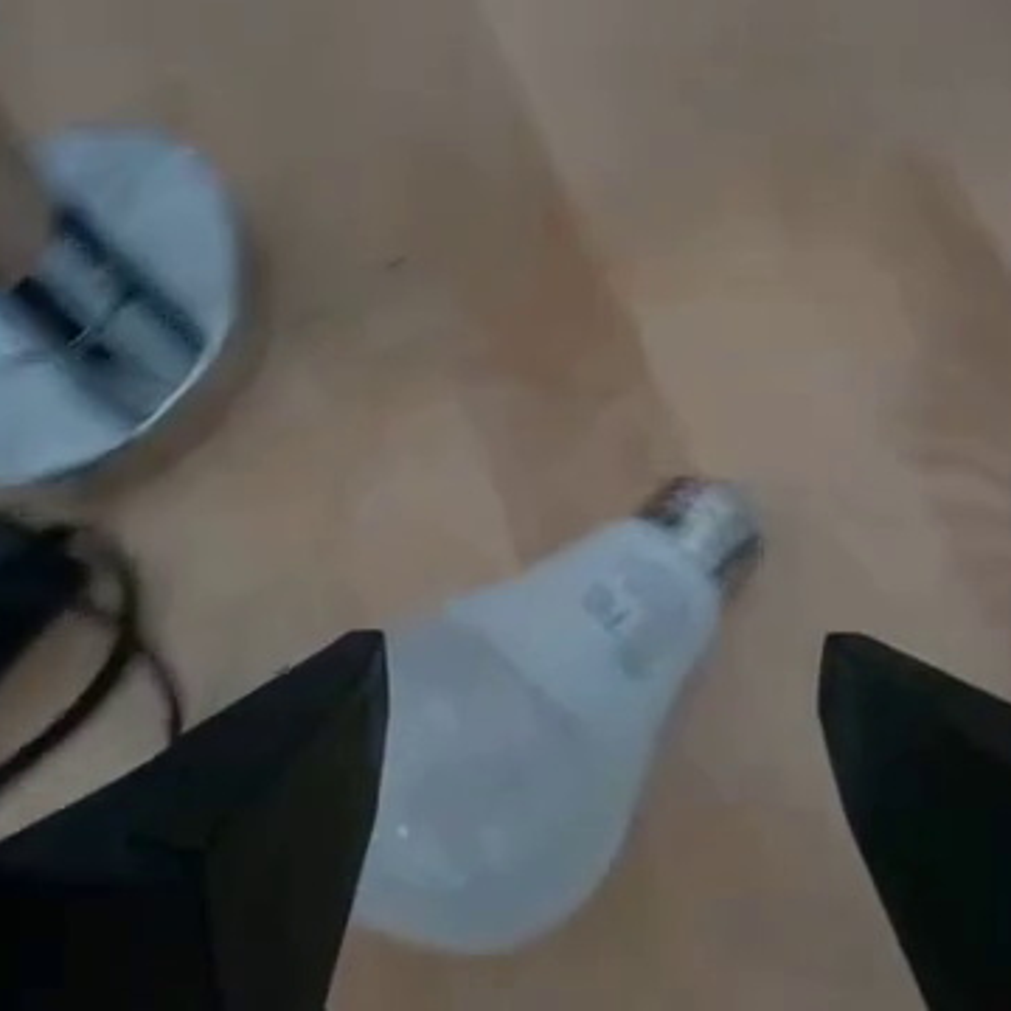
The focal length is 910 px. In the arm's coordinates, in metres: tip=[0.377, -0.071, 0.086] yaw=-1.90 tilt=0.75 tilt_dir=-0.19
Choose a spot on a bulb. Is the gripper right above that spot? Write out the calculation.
Bulb: pixel (543, 672)
Spot straight below the gripper: (617, 731)
Offset right in the picture ≈ -0.011 m
Offset up in the picture ≈ 0.009 m
Picture right, in the arm's axes = (cos(yaw), sin(yaw)) = (cos(-1.90), sin(-1.90)) = (-0.323, -0.946)
Picture up, in the arm's axes = (-sin(yaw), cos(yaw)) = (0.946, -0.323)
Move = offset right × picture right + offset up × picture up = -0.011 × (-0.323, -0.946) + 0.009 × (0.946, -0.323) = (0.012, 0.007) m
Goal = tip + move = (0.377, -0.071) + (0.012, 0.007) = (0.389, -0.064) m
Distance to move = √(0.012² + 0.007²) = 0.014 m
Lined up (within 0.02 m)? 0.014 < 0.02, so yes
